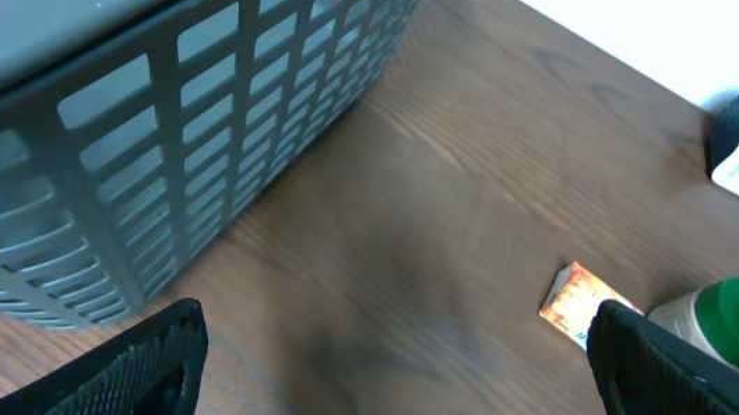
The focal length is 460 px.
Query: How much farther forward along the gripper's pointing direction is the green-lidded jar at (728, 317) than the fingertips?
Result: 176 millimetres
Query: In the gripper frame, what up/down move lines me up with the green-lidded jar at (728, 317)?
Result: down 174 millimetres
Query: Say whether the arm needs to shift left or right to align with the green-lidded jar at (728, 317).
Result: right
